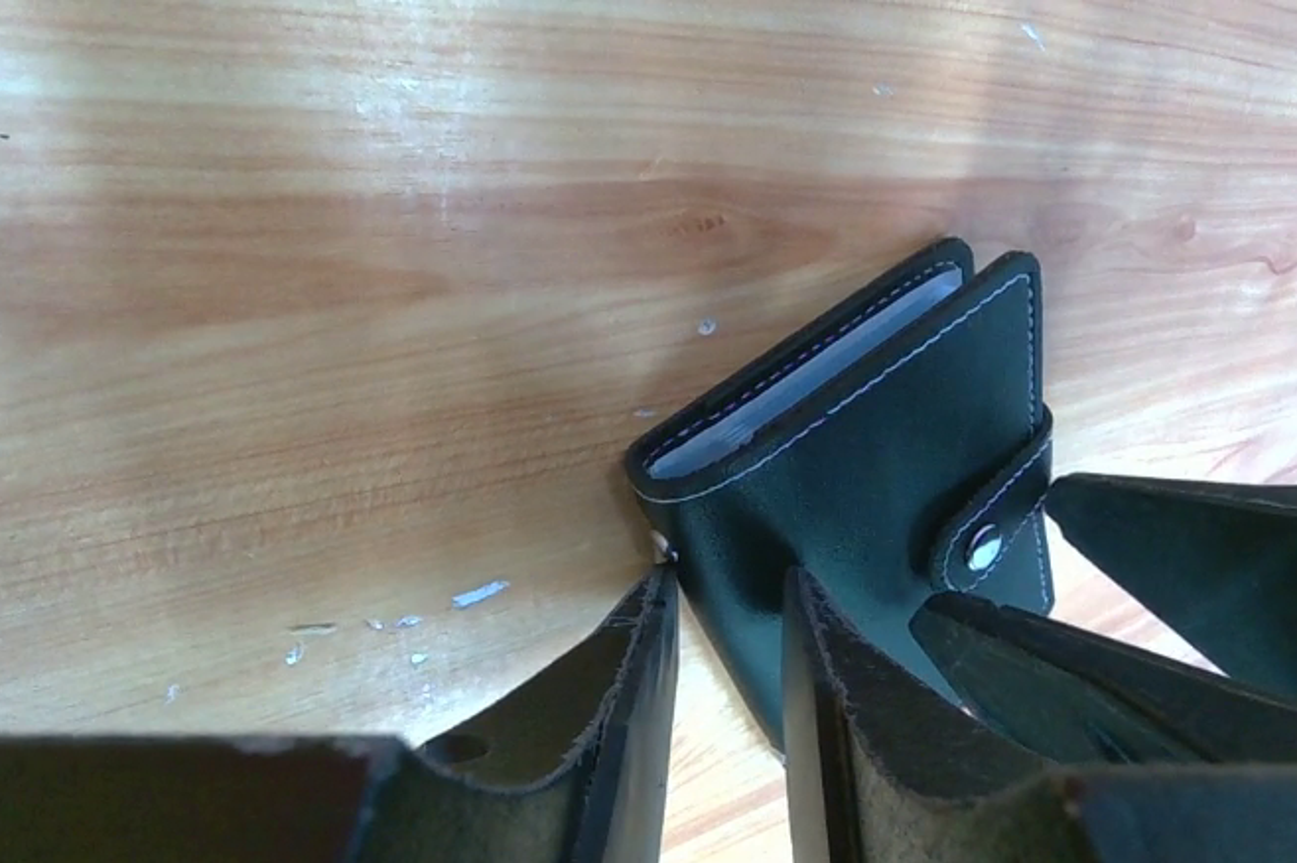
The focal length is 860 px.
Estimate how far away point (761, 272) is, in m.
0.133
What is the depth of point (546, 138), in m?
0.104
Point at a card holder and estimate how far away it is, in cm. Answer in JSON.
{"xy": [856, 464], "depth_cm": 13.9}
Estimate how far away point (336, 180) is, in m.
0.093
